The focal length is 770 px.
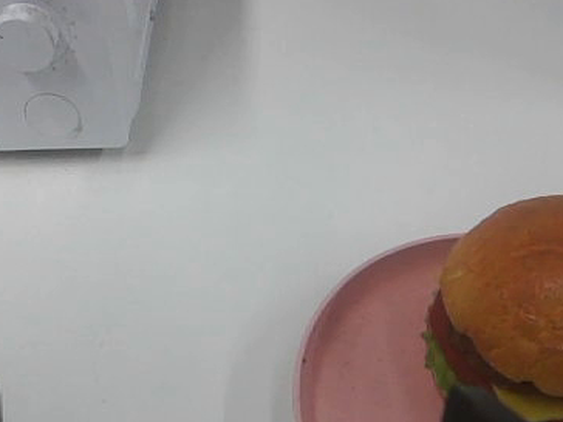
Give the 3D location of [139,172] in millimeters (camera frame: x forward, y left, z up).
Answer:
(517, 95, 26)

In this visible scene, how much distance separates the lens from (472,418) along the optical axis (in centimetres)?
11.0

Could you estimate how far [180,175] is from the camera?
0.51m

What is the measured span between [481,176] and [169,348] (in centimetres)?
23.3

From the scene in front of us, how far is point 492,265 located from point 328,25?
35.1 centimetres

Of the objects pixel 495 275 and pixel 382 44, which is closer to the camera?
pixel 495 275

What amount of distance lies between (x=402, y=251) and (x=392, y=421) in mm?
100

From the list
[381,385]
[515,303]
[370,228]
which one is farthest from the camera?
[370,228]

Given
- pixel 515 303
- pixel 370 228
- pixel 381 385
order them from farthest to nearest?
pixel 370 228
pixel 381 385
pixel 515 303

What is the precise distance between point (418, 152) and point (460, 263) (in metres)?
0.19

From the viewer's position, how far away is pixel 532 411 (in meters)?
0.35

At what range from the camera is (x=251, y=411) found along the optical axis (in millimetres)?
390

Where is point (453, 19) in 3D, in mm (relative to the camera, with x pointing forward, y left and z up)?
(642, -138, 154)

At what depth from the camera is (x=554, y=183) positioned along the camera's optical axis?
0.51 metres

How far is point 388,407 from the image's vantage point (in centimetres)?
38.7

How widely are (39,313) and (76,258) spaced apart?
0.04 metres

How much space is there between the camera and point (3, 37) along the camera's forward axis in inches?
17.05

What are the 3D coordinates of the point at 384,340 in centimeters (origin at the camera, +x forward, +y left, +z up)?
(41.5, -5.5, -6.9)

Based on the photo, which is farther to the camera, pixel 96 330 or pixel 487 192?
pixel 487 192

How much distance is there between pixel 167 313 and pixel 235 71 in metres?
0.23

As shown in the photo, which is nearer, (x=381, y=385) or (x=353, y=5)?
(x=381, y=385)

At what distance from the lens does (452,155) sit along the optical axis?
0.53 metres

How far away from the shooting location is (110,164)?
0.52 metres
